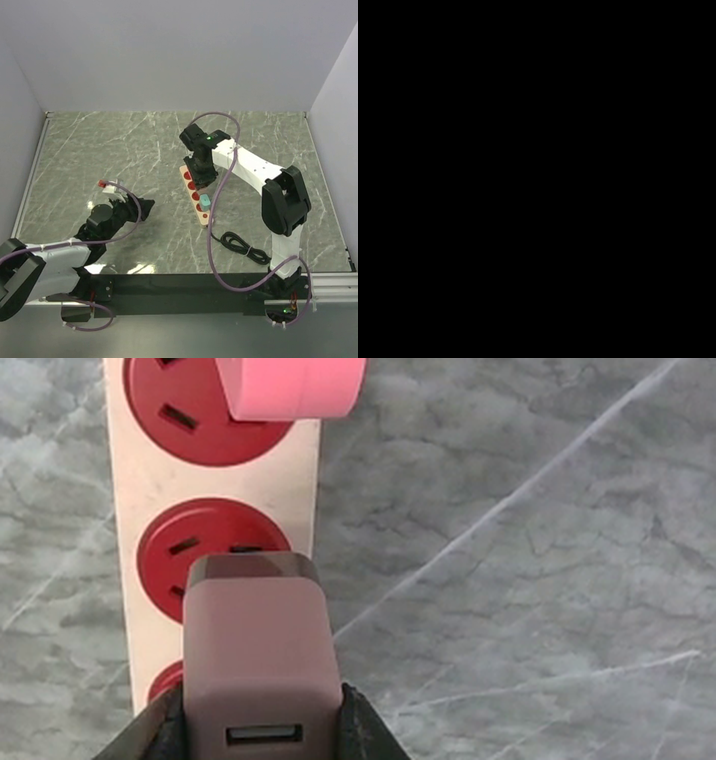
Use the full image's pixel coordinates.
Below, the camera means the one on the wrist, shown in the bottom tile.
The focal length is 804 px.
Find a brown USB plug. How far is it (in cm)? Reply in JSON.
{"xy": [261, 675], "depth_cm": 12.8}
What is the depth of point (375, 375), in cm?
19.3
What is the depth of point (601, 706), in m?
0.26
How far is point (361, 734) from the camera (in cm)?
11.7
